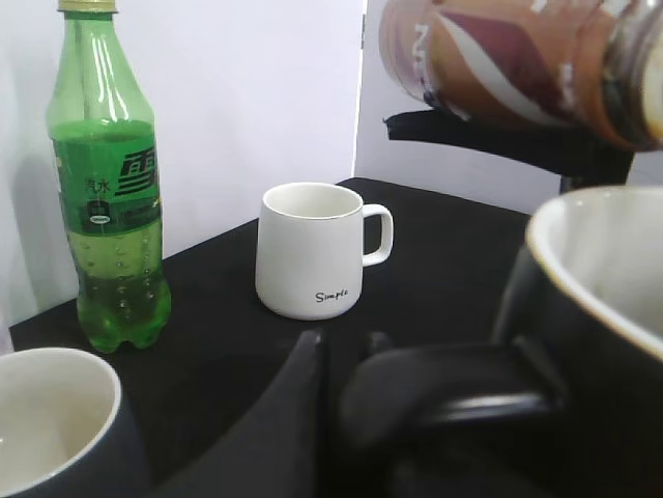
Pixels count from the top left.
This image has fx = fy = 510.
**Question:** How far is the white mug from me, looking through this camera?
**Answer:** 15.3 inches

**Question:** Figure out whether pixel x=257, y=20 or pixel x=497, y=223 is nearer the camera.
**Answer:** pixel x=257, y=20

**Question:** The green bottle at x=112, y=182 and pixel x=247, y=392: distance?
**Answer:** 6.1 inches

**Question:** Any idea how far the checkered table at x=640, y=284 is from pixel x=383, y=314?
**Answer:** checkered table not visible

